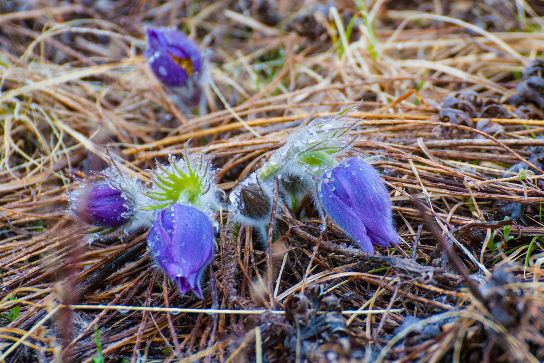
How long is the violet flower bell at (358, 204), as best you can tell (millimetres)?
39 mm

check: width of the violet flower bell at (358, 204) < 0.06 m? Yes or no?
yes

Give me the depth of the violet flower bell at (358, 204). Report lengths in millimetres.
202 mm

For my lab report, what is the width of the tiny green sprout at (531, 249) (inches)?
0.1 in

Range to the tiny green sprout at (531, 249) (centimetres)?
21.6 cm

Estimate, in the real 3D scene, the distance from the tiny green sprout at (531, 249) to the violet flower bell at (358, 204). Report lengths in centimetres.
8.2 cm

